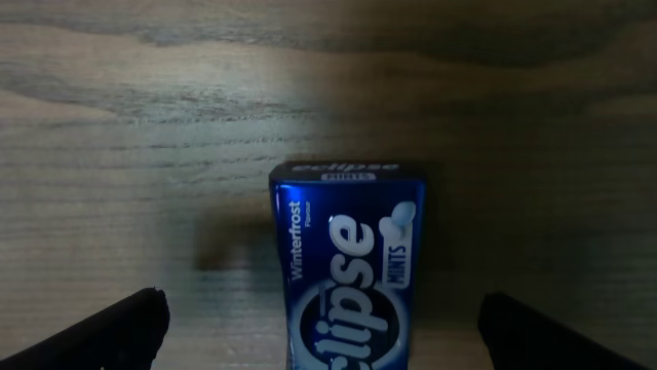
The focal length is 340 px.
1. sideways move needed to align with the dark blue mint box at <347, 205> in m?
0.005 metres to the right
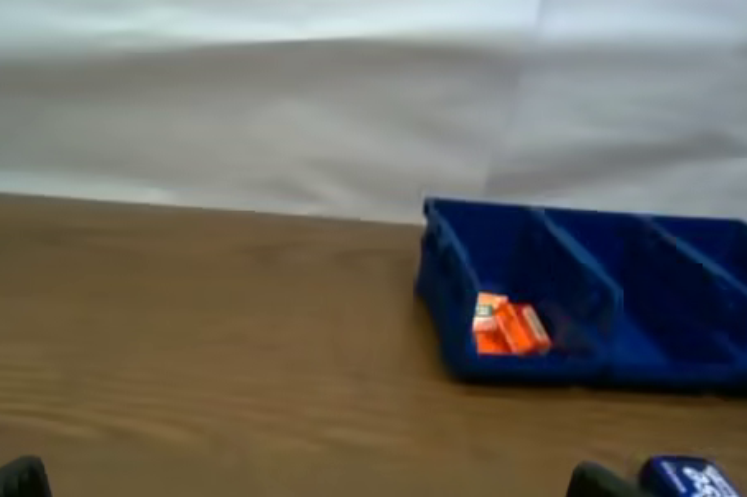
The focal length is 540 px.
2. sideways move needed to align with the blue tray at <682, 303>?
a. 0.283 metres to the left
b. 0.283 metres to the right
b
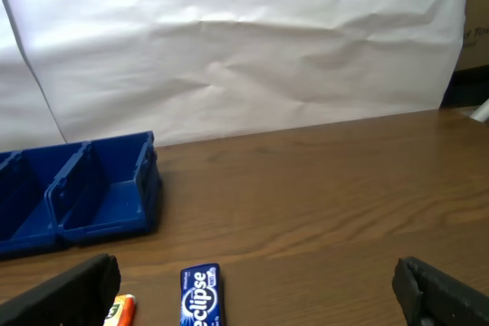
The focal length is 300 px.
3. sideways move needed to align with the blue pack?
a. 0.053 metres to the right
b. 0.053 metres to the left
b
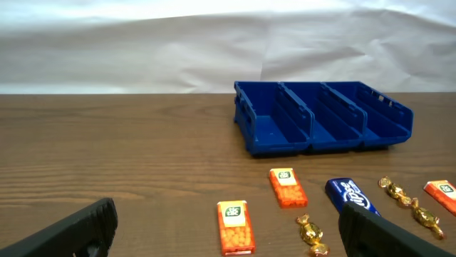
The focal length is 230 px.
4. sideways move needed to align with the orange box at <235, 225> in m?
0.007 metres to the right
